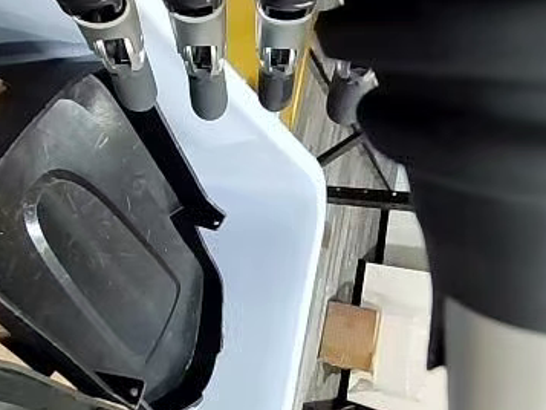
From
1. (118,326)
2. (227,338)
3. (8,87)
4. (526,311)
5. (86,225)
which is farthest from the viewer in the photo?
(227,338)

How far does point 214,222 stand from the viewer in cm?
33.6

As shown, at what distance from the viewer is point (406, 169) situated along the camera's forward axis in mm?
65

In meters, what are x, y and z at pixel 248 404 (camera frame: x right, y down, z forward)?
(-0.021, 0.169, 0.403)

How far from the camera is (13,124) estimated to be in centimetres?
19.1

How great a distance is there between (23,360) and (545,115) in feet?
0.87

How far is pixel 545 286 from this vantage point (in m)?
0.06

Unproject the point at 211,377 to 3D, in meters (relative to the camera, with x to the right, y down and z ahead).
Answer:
(-0.054, 0.151, 0.414)

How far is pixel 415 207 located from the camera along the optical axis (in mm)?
68

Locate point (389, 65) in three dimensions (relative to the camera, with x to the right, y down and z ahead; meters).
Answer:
(0.014, -0.017, 0.060)

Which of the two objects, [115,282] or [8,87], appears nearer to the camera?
[8,87]

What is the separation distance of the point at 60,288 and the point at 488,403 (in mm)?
229

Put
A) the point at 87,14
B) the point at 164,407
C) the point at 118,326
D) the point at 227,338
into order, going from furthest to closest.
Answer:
the point at 227,338 > the point at 164,407 > the point at 118,326 > the point at 87,14

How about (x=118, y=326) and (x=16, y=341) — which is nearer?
(x=16, y=341)

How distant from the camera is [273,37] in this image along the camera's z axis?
14.7 cm

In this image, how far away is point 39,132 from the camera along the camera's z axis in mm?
218

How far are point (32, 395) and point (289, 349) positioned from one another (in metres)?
0.22

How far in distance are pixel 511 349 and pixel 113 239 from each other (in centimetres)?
25.3

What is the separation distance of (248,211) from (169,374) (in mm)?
159

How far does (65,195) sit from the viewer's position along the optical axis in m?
0.24

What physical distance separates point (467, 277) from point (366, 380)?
4.932 ft

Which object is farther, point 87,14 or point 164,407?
point 164,407

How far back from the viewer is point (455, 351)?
0.07 metres
